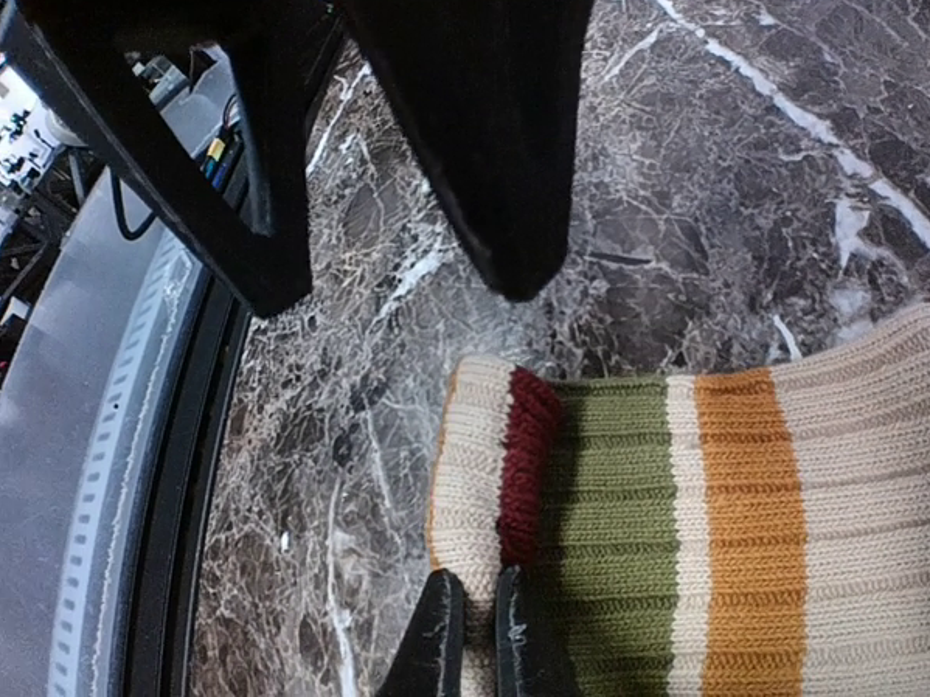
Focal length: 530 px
Does the sock near (763, 530) appear on the right-hand side relative to the gripper? Reply YES or NO. YES
What up/down adjustment of the end effector, in its own frame, centers it on the sock near (763, 530)? Give it in m. up 0.021 m
